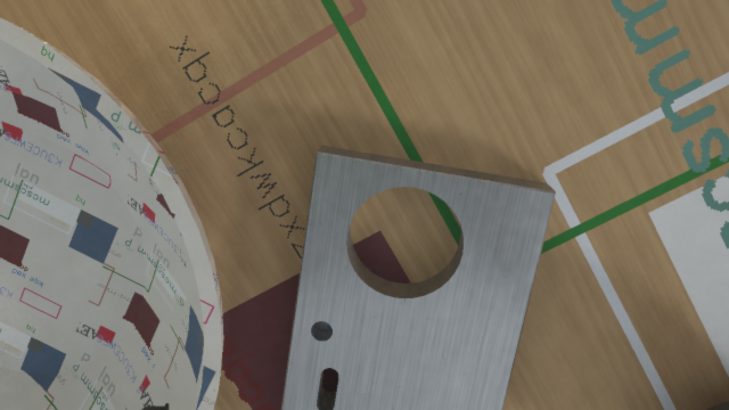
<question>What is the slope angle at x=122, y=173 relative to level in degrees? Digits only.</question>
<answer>43</answer>
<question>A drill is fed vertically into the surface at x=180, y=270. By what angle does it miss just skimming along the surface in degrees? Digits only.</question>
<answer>42</answer>
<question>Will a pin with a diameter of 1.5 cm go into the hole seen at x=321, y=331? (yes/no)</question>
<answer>no</answer>
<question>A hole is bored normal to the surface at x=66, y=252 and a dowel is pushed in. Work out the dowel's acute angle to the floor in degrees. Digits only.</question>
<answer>90</answer>
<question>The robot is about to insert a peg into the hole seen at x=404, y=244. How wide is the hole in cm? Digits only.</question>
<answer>3.5</answer>
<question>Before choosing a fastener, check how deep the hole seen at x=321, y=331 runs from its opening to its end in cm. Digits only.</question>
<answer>0.7</answer>
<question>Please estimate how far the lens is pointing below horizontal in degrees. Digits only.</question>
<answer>75</answer>
